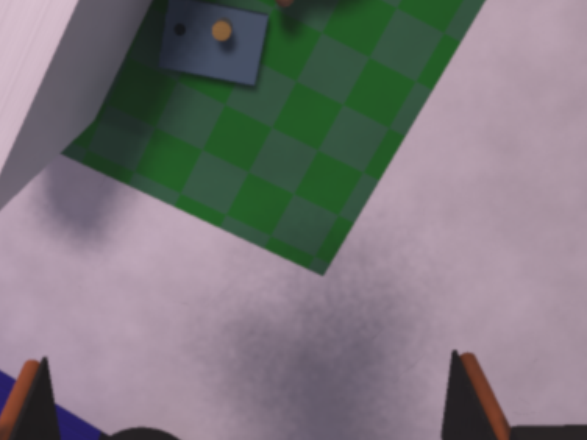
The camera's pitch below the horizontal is 68 degrees.
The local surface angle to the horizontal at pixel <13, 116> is 1 degree.
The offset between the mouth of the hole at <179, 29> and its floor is 1 cm.
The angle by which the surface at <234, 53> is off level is 0 degrees.
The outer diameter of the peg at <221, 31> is 1 cm.
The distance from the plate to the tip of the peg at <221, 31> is 3 cm.
